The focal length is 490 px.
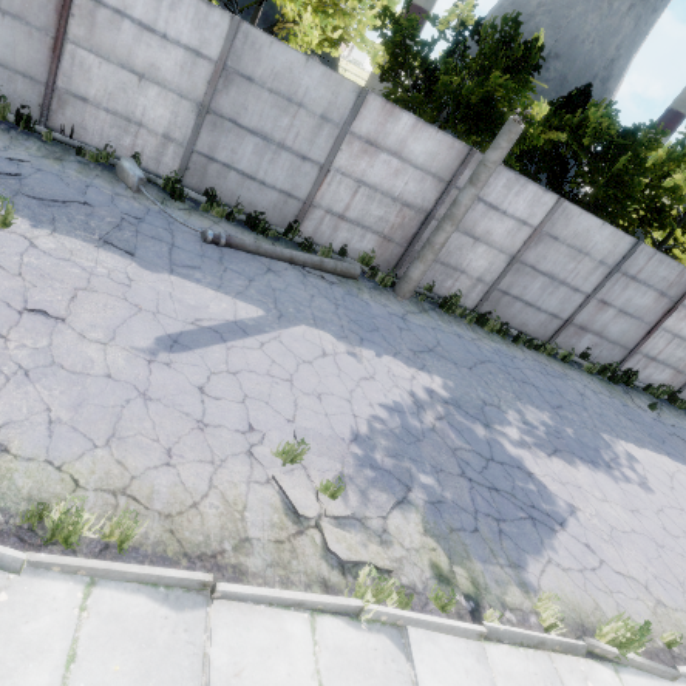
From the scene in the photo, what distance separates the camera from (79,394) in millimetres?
5146

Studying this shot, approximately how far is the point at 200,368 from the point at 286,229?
20.6 ft

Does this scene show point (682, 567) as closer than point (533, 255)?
Yes

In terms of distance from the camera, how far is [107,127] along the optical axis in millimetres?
10229

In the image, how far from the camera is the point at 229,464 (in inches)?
217

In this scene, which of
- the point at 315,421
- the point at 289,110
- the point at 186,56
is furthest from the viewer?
the point at 289,110

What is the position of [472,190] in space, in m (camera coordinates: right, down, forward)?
(2.84, -3.45, 11.43)

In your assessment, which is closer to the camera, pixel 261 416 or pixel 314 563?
pixel 314 563

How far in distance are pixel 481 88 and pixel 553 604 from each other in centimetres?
1250

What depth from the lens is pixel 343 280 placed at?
463 inches

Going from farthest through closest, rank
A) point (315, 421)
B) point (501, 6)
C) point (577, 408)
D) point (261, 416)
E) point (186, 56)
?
1. point (501, 6)
2. point (577, 408)
3. point (186, 56)
4. point (315, 421)
5. point (261, 416)

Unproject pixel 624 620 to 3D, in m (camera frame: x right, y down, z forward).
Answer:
(3.35, 3.34, 6.47)

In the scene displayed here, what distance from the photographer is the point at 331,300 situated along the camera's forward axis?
10489 mm

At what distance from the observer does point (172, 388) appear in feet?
19.6

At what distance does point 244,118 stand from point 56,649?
10236mm

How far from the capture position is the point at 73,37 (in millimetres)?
9185

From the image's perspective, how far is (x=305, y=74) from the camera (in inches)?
410

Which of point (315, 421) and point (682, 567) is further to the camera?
point (682, 567)

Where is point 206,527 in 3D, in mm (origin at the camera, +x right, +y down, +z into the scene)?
(-1353, 1792, 4751)

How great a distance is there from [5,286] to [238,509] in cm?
404

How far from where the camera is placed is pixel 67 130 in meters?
10.1

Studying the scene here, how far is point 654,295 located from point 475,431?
999cm

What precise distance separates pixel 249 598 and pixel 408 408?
4751mm
